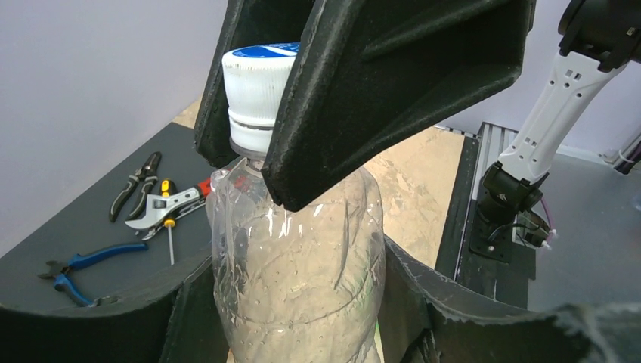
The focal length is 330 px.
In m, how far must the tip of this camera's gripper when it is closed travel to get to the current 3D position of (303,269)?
0.06

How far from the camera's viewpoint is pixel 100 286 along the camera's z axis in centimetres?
49.0

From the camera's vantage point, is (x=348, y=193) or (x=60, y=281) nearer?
(x=348, y=193)

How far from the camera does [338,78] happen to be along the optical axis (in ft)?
0.23

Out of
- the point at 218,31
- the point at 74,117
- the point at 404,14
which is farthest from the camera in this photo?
the point at 218,31

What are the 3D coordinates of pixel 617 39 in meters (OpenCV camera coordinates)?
(0.316, -0.155, 0.350)

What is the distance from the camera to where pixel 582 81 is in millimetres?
391

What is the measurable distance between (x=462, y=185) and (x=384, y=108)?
68.1 cm

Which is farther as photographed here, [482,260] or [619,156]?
[619,156]

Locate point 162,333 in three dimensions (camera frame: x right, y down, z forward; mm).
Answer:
(-34, 31, 67)

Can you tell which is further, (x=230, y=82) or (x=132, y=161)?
(x=132, y=161)

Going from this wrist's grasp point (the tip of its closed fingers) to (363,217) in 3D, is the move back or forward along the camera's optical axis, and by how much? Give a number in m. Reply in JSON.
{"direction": "back", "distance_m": 0.048}

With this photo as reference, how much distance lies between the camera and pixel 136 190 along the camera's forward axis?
613 mm

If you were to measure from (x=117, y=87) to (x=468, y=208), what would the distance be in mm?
763

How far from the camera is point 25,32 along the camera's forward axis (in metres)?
0.51

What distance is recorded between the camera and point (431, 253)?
1.929 ft

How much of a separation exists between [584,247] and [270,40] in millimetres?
717

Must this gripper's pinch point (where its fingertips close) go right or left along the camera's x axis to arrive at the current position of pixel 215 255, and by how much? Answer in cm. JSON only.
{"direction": "left", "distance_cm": 2.7}

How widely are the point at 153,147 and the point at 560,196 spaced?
0.87m

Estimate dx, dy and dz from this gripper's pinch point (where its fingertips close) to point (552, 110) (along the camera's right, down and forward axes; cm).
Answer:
(31.2, -12.1, 28.4)

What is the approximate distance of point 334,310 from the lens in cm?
9.5

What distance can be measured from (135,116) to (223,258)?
774 millimetres

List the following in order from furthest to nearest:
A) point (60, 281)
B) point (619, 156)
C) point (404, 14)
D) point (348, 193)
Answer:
1. point (619, 156)
2. point (60, 281)
3. point (348, 193)
4. point (404, 14)

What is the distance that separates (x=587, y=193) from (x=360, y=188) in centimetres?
79.3

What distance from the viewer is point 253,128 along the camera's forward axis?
7.9 centimetres

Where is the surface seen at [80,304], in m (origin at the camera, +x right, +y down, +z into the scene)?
(-0.347, 0.173, 0.458)

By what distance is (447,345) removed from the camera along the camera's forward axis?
0.182 ft
